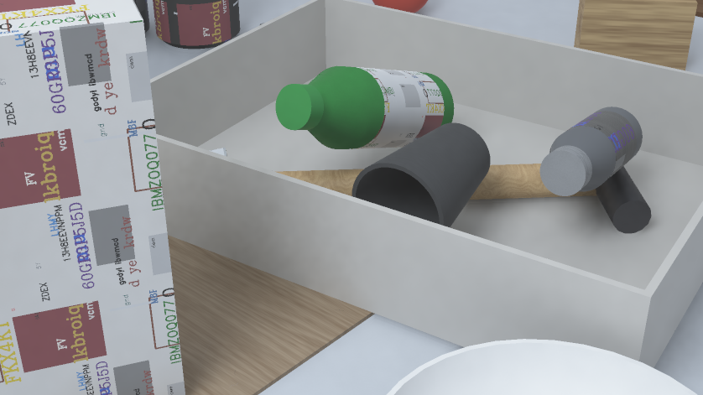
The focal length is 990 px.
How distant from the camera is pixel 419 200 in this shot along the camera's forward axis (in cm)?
66.5

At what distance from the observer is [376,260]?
590 mm

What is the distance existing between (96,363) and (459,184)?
0.799ft

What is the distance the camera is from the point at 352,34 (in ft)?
2.944

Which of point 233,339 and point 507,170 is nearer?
point 233,339

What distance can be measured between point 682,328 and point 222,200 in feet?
0.978

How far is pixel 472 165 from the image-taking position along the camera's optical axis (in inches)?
25.05

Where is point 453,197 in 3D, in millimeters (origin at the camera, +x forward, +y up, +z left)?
(608, 0, -63)

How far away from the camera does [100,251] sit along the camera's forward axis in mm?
479

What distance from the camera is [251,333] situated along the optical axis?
593 mm

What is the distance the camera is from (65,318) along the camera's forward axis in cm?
49.1

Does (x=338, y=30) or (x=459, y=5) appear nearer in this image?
(x=338, y=30)

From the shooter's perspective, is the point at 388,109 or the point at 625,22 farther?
the point at 625,22

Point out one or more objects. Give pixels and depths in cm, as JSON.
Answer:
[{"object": "bottle", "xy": [366, 106], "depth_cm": 66.1}, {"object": "cup", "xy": [436, 167], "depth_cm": 60.7}, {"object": "block", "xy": [637, 24], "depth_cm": 92.8}]

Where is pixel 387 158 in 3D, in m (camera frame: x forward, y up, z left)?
(0.608, 0.024, -0.022)

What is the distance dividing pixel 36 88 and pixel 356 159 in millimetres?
375

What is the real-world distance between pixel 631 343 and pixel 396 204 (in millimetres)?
195

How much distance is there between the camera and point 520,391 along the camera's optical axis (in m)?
0.518
